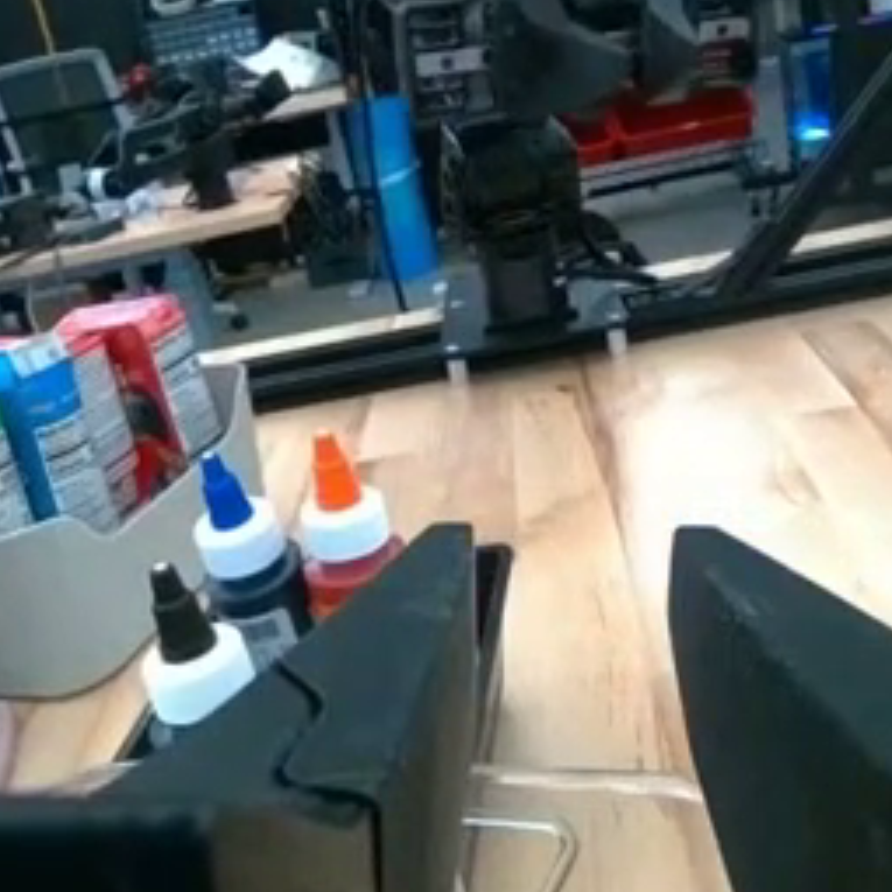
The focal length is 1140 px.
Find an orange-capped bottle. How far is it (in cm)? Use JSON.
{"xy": [351, 547], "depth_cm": 36.2}
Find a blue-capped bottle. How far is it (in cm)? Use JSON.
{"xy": [250, 557], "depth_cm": 37.0}
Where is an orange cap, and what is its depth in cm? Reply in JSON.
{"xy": [330, 463], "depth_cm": 36.5}
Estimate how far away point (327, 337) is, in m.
0.931
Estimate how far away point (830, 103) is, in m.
4.222
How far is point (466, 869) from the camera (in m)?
0.342
